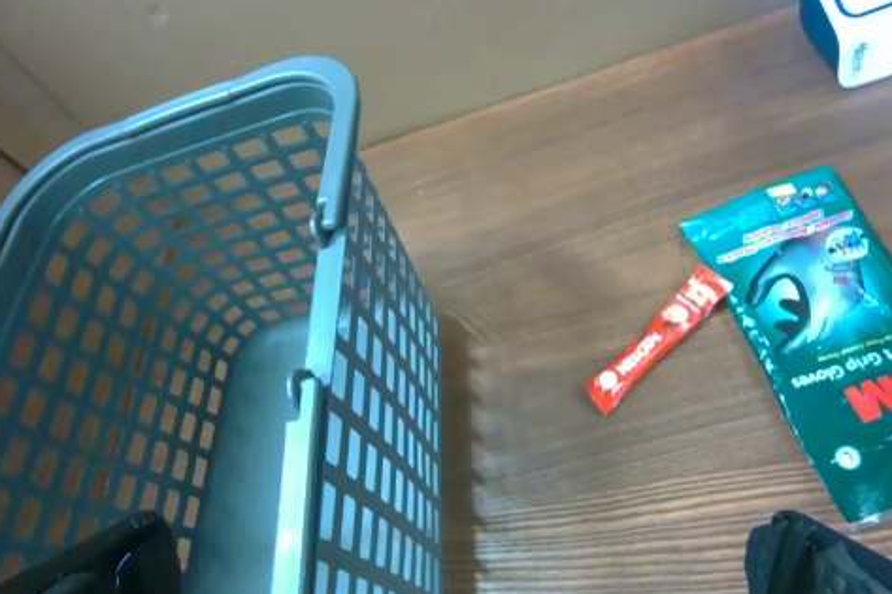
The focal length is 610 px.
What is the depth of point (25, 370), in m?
0.44
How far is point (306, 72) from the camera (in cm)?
41.2
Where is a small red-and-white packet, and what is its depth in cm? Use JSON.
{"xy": [683, 313], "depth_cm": 52.2}
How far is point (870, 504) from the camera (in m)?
0.41
